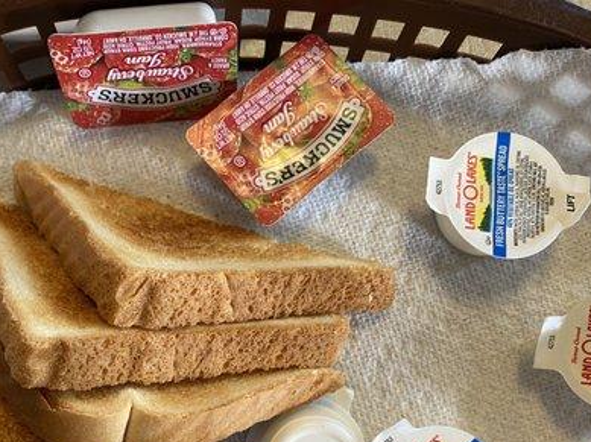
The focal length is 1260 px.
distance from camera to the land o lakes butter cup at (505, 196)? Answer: 0.386 meters
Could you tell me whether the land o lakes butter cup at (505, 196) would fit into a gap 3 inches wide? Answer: Yes
